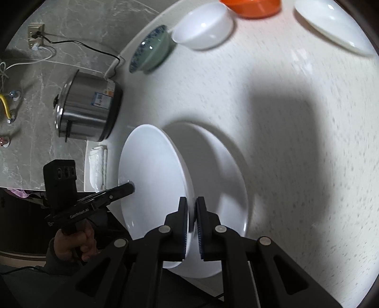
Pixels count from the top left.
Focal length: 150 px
Find out if the steel rice cooker at (87,106) is farther than 10 centimeters from the camera
(Y/N)
=> Y
i need the depth for pixel (214,170)
=> 16.5 centimeters
Please tell me the depth of the folded white cloth at (97,166) as seen from the camera.
=> 48.3 centimeters
